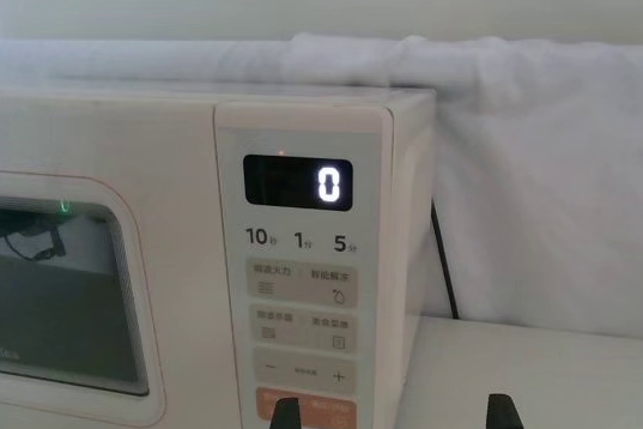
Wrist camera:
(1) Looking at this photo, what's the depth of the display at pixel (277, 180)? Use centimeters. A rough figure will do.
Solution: about 22 centimeters
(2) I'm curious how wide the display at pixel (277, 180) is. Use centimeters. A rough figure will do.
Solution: about 2 centimeters
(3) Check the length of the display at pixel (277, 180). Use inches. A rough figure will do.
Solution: about 2 inches
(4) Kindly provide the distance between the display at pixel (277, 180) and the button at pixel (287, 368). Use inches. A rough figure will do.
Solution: about 4 inches
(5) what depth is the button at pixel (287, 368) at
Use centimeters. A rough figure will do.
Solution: about 25 centimeters
